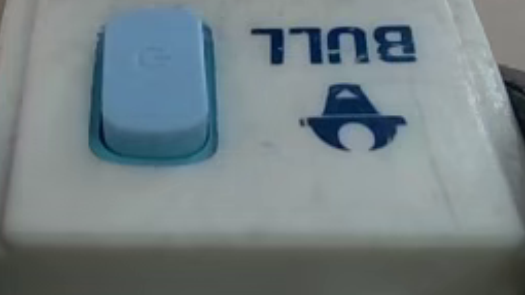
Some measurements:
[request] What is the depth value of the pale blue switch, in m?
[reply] 0.083
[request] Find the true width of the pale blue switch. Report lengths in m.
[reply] 0.011
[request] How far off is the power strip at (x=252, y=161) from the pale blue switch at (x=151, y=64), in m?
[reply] 0.014
